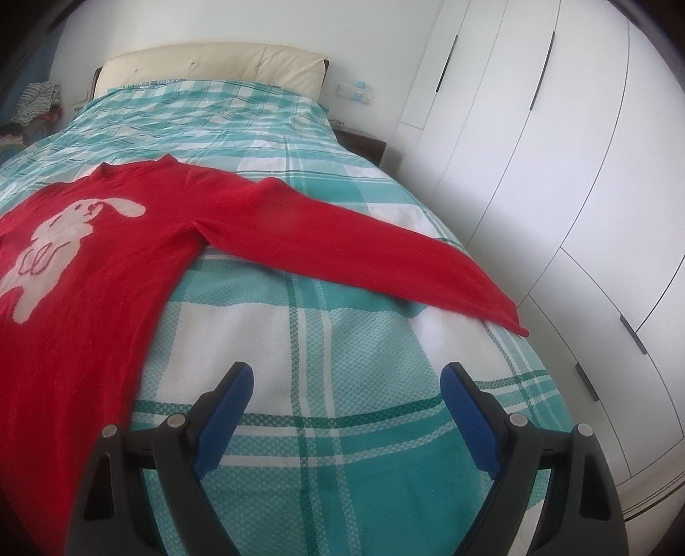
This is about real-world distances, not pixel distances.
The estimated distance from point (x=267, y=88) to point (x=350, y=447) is 165 cm.
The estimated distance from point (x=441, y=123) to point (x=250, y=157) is 133 cm.
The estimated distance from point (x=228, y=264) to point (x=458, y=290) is 21 cm.
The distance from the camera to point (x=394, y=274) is 22 cm.
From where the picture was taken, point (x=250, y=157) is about 40 cm away.
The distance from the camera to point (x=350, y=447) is 13 cm.
